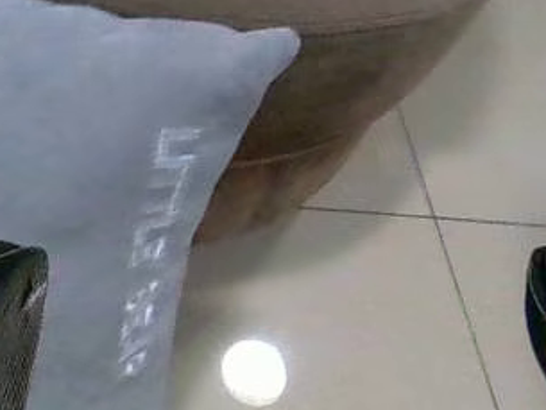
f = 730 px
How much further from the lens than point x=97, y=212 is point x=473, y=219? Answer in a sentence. Point x=473, y=219 sits 537 mm further back.
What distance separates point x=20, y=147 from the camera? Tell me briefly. 296 mm from the camera.
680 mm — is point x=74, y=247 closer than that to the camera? Yes
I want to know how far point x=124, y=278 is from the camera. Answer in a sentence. Point x=124, y=278 sits about 351 mm away.
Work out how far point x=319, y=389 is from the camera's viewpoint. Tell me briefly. Looks like 667 mm.
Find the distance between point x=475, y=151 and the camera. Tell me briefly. About 925 mm.
